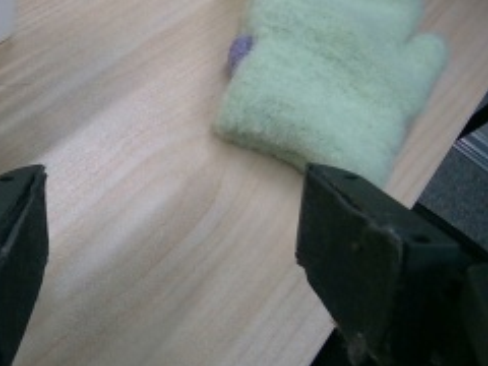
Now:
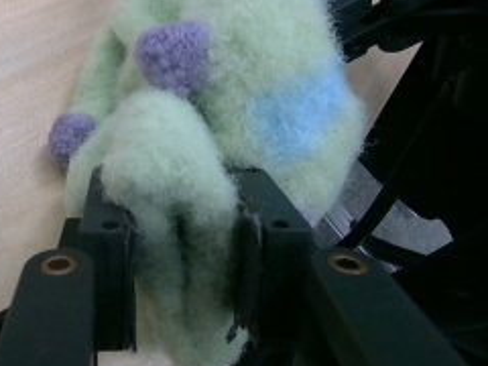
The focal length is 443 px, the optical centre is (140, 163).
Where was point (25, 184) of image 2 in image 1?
[205, 93]
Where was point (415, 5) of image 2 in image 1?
moved
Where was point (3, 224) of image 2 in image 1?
[195, 121]
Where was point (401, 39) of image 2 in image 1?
moved
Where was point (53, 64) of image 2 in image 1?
[208, 10]
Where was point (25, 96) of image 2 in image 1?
[192, 34]
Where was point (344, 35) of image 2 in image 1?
moved
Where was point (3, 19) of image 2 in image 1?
out of view
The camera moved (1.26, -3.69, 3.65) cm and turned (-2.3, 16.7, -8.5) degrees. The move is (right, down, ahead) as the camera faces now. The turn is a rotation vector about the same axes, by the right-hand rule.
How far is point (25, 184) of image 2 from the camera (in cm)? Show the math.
Match in image 1: (205, 93)
Lens distortion: small
Without the rotation = (205, 93) rotated by (2.3, -16.7, 8.5) degrees = (86, 76)
Disparity in y = 76 − 184 = -108 px
Pixels from centre = 76 − 163 = -87 px
Depth = (focal length × move down − pixels from centre × move ahead) / disparity = (443 × (-3.69) − (-87) × 3.65) / (-108) = (-1634.67 − (-317.55)) / (-108) = -1317.12 / (-108) = 12.2 cm
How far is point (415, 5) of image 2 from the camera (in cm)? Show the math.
Match in image 1: it moved, so can't triangulate
Depth by eye ≈ 12.0 cm
